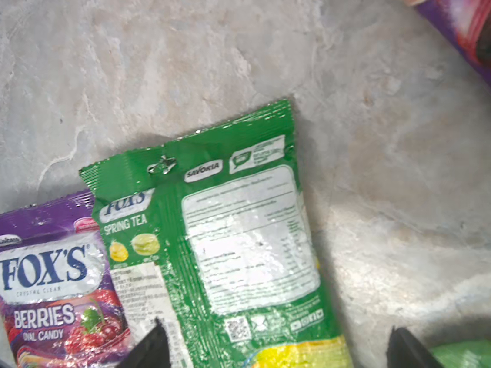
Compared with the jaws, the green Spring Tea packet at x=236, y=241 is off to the left.
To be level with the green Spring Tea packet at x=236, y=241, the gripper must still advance 0.05 meters.
